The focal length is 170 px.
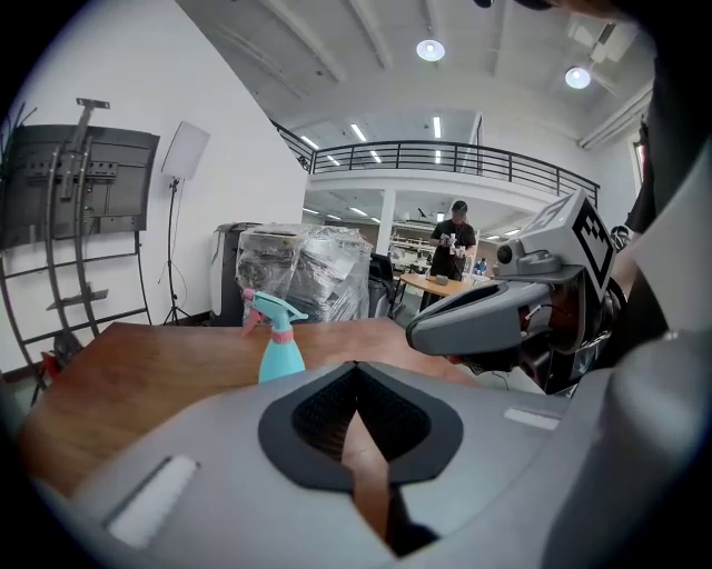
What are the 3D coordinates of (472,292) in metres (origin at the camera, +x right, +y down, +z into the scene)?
(0.112, 0.013, 0.142)

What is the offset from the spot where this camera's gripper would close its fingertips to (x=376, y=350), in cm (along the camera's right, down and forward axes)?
(5.1, 14.2, 32.8)

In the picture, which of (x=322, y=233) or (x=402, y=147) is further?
(x=402, y=147)

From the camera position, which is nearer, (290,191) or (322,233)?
(322,233)

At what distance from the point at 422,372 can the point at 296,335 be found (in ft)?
1.151

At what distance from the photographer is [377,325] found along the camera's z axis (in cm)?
59.3

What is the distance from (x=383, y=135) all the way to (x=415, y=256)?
3449mm

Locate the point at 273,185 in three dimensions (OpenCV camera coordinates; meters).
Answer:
(-1.028, -1.188, 1.821)

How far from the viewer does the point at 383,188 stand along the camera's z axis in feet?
11.869

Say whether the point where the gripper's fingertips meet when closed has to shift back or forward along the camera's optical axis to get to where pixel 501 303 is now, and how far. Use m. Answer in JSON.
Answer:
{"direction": "back", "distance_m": 0.029}

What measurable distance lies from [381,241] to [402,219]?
37.77 inches

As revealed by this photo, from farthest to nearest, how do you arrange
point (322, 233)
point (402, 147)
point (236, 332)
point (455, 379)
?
1. point (402, 147)
2. point (322, 233)
3. point (236, 332)
4. point (455, 379)

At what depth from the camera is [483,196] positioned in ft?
8.964

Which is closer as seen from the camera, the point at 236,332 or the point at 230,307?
the point at 236,332

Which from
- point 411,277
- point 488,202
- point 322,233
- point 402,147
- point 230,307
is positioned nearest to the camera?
point 322,233

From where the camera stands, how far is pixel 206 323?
1288mm

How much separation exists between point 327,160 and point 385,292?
4575 mm

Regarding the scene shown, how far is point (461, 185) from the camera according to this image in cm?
288.3

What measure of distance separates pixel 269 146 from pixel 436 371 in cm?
256.0

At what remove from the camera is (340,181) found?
404.4 cm

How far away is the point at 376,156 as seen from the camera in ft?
12.091

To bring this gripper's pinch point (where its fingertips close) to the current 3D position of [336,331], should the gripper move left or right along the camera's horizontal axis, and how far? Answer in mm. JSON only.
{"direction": "left", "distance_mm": 66}

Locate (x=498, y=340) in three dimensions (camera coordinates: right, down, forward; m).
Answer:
(0.085, 0.036, 0.078)

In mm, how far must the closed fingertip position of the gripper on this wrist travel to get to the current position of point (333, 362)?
300

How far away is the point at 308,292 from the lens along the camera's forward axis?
64.8 centimetres

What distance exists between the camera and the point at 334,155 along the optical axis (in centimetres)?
404.5

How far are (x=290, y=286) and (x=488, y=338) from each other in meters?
0.663
